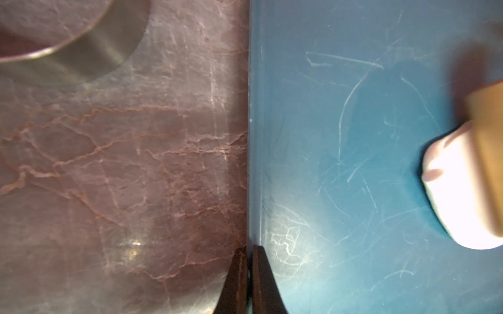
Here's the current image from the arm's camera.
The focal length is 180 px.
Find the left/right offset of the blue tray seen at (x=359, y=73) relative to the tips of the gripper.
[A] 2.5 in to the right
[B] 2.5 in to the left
[A]

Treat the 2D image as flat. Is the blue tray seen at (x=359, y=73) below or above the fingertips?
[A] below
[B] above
[B]

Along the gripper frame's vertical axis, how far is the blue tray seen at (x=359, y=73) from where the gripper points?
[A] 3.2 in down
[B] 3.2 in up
[B]

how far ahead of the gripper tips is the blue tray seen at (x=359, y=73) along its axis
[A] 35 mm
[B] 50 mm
[B]

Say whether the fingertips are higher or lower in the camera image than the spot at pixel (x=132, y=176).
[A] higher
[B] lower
[B]

